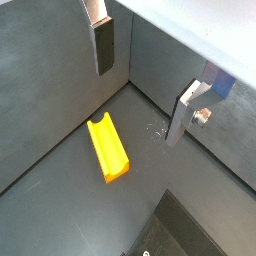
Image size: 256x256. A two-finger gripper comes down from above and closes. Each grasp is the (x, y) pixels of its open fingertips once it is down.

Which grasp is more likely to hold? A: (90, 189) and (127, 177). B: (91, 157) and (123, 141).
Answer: B

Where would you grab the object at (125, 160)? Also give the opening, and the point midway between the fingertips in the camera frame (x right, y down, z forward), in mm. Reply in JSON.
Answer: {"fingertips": [[91, 157], [122, 139]], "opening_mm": 68, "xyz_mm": [-36, 29, 318]}

